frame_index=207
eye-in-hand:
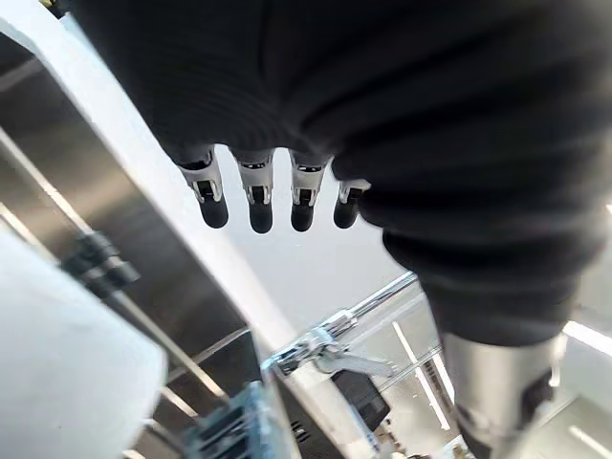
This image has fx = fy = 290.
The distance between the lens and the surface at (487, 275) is 2.5 inches.
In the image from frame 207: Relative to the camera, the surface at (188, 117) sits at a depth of 2.8 inches.
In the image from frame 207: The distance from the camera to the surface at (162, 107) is 2.8 inches.
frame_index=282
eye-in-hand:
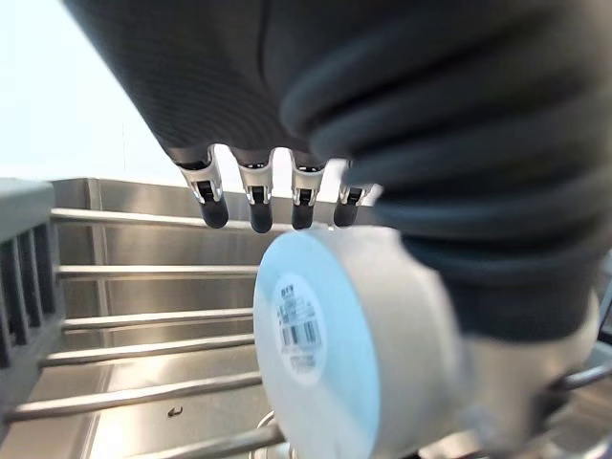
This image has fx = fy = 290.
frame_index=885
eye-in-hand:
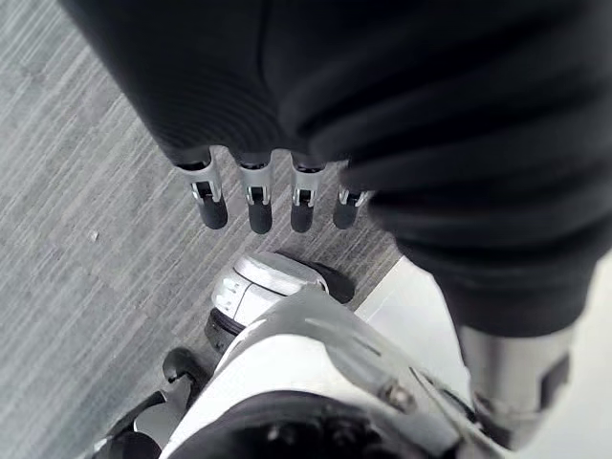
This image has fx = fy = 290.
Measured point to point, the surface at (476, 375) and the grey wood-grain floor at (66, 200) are 26.6 inches apart.
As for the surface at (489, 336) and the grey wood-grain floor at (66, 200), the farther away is the grey wood-grain floor at (66, 200).
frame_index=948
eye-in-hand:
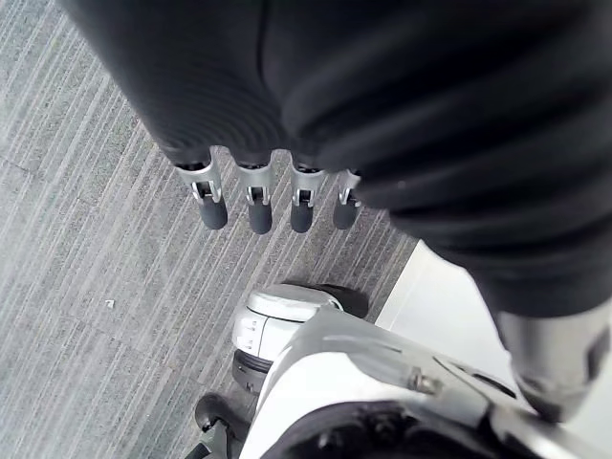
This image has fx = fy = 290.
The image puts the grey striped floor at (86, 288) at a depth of 22.0 inches.
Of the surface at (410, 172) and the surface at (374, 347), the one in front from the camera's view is the surface at (410, 172).
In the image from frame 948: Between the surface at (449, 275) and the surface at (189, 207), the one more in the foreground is the surface at (449, 275).
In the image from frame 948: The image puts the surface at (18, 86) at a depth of 21.8 inches.
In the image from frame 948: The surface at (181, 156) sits 4.1 inches from the camera.
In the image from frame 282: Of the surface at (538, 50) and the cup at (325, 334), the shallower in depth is the surface at (538, 50).
